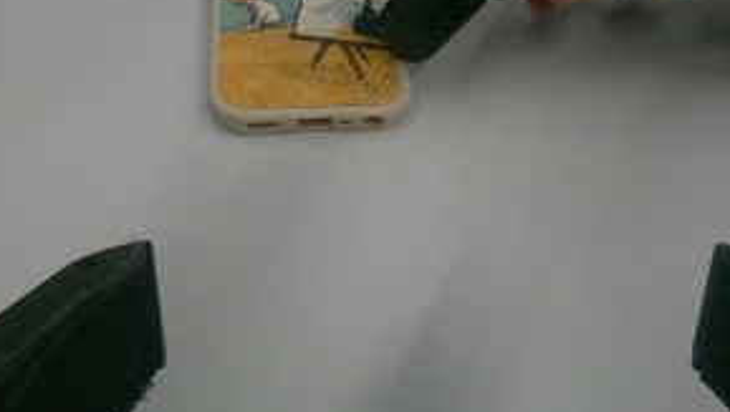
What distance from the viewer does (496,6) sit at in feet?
0.90

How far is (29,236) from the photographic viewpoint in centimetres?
19.1

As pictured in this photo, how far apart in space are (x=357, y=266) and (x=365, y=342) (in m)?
0.03

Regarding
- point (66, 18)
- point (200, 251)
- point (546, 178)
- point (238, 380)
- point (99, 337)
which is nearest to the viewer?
point (99, 337)

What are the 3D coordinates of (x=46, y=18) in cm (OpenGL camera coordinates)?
(-14.1, 8.3, -24.8)

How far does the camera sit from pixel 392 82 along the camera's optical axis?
0.744ft

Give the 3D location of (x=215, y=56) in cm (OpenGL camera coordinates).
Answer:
(-6.1, 6.1, -22.8)

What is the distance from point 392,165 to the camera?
0.22 m

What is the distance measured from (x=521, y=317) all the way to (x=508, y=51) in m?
0.13

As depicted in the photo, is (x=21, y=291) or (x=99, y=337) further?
(x=21, y=291)

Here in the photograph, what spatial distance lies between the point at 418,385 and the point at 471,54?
6.11 inches

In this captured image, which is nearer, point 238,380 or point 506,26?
point 238,380

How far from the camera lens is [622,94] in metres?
0.25

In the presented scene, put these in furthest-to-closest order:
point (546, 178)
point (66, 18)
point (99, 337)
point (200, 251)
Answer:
point (66, 18) → point (546, 178) → point (200, 251) → point (99, 337)

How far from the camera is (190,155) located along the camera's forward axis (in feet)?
0.70

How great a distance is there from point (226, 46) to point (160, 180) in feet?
0.21

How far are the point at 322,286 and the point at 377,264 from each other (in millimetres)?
21

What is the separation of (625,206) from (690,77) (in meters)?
0.09

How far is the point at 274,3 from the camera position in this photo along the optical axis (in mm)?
247

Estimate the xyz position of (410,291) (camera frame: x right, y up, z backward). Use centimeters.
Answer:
(1.6, -3.0, -19.0)

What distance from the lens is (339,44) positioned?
23.6cm

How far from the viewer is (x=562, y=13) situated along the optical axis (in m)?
0.28

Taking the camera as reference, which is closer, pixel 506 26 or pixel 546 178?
pixel 546 178
